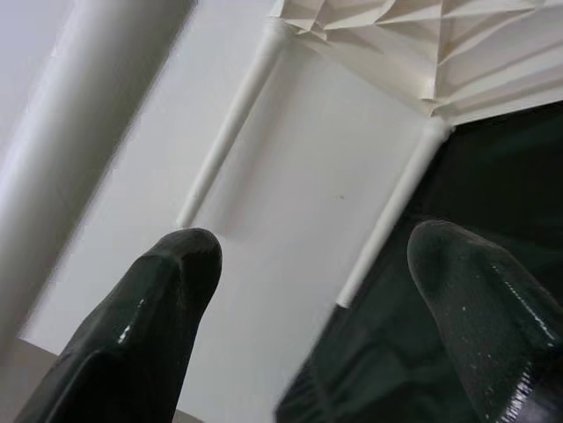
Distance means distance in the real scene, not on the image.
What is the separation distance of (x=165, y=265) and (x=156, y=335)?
14mm

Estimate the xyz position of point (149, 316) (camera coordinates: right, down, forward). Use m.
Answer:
(-0.024, 0.018, 0.062)

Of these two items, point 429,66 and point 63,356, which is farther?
point 429,66

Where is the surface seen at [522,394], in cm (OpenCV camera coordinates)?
(4.0, 3.1, 6.0)

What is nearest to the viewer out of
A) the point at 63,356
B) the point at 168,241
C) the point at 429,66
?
the point at 63,356

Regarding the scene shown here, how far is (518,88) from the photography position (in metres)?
0.373

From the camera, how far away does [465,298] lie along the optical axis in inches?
2.94

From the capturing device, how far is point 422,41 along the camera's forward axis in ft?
1.280

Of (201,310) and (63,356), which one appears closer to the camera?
(63,356)

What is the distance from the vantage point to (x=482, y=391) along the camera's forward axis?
2.76 inches

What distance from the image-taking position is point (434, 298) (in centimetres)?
9.0

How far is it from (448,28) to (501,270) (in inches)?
14.19

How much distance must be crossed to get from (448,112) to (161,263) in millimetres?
519

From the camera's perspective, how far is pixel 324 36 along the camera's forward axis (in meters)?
0.445

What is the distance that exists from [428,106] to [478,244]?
1.619ft

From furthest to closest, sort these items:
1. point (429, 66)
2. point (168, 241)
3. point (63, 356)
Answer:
point (429, 66), point (168, 241), point (63, 356)

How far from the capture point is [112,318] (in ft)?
0.198

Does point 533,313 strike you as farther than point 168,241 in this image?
No

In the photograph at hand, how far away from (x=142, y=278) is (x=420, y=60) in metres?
0.452

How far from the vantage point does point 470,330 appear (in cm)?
7.4

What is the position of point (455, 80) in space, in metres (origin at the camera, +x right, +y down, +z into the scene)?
(0.206, -0.160, 0.430)

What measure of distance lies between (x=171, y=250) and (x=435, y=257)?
0.208 ft

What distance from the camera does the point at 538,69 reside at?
0.332 m
